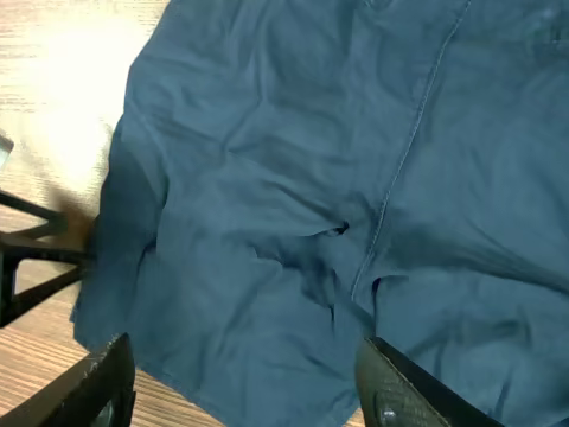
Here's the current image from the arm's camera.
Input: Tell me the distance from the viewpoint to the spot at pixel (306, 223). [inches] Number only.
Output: 12.1
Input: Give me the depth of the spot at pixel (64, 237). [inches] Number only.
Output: 13.9
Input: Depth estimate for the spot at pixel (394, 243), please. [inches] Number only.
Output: 11.6
